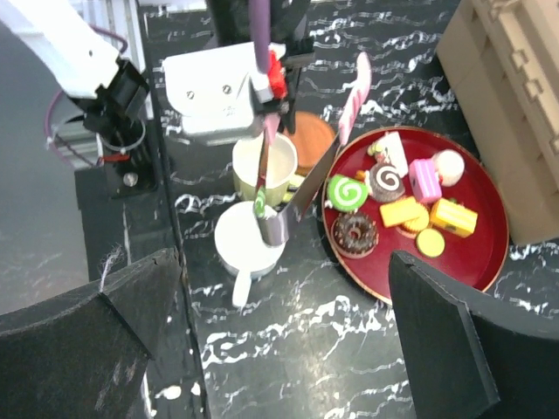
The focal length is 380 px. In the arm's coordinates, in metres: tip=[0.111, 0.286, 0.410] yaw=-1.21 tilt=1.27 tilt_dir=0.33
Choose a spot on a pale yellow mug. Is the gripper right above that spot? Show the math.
Pale yellow mug: at (275, 181)
Spot straight below the gripper: (256, 339)
Error right in the image ≈ 0.014 m
Error up in the image ≈ 0.180 m
Image right, in the arm's axes = (cos(yaw), sin(yaw)) = (cos(-1.21), sin(-1.21)) = (0.353, -0.936)
Image up, in the arm's axes = (-sin(yaw), cos(yaw)) = (0.936, 0.353)
Move = error right × image right + error up × image up = 0.014 × (0.353, -0.936) + 0.180 × (0.936, 0.353) = (0.173, 0.050) m
New position = tip + move = (0.111, 0.286) + (0.173, 0.050) = (0.284, 0.336) m
Length of the move = √(0.173² + 0.050²) = 0.180 m
Lined up (within 0.02 m)? 0.180 ≥ 0.02, so no
